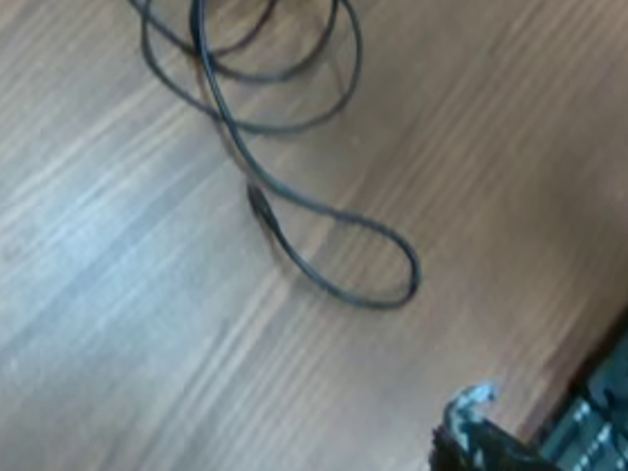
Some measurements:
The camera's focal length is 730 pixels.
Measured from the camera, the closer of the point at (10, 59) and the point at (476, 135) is the point at (10, 59).
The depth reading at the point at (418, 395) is 20.7 inches.
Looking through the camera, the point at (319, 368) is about 20.1 inches away.
